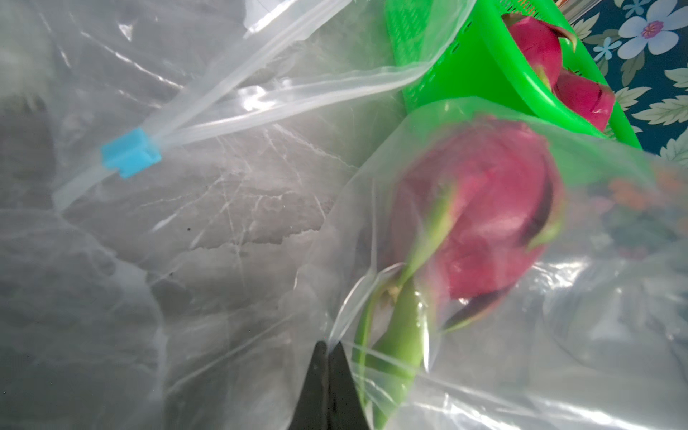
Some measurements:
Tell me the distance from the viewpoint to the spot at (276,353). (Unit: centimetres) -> Close to 11.6 cm.
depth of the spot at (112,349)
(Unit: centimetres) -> Roughly 8.9 cm from the viewpoint.
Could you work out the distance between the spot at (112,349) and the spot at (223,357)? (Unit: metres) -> ~0.040 m
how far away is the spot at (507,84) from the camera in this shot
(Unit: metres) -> Around 0.150 m.
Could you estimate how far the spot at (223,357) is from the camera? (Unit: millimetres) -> Estimated at 105 mm.
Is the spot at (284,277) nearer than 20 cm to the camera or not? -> Yes
